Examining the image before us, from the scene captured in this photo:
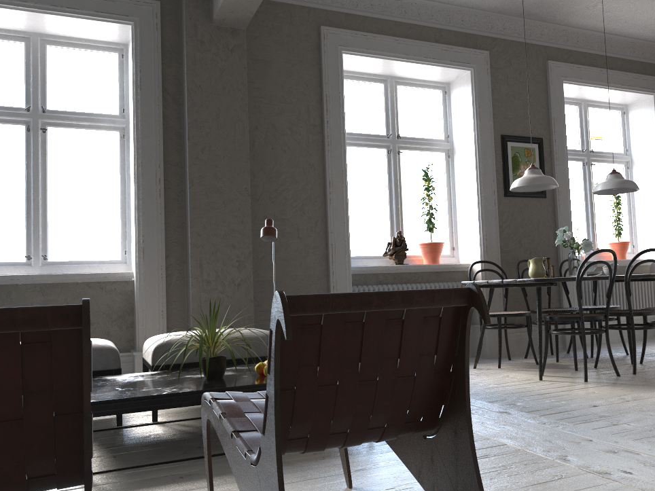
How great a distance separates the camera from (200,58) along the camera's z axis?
4.62 m

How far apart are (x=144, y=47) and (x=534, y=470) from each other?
401cm

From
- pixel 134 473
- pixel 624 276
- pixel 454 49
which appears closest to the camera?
pixel 134 473

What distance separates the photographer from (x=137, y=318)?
14.7 feet

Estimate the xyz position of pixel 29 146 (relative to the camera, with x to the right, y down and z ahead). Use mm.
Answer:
(-2260, -753, 4687)

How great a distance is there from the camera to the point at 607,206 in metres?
11.6

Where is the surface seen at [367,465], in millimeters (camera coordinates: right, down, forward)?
(160, 883, 2404)

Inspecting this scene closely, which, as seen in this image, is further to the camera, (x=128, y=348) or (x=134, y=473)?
(x=128, y=348)

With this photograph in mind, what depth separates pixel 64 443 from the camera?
3.99 feet

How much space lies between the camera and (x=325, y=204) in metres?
5.11

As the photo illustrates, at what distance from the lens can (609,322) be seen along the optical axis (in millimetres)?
6444

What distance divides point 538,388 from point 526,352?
1608mm

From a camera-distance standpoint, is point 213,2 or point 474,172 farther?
point 474,172

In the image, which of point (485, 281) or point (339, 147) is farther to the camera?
point (339, 147)

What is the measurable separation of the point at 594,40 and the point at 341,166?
132 inches

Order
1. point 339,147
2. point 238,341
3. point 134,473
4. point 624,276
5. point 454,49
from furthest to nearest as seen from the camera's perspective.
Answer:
point 454,49 > point 339,147 > point 624,276 > point 238,341 > point 134,473

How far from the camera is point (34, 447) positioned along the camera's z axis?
1195 millimetres

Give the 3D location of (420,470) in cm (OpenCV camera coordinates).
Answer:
(26, 63, 167)

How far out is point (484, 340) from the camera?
558cm

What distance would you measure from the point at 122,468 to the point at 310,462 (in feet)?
2.54

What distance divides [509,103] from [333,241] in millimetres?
2400

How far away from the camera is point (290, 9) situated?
514cm

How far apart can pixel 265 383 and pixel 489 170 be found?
12.3ft
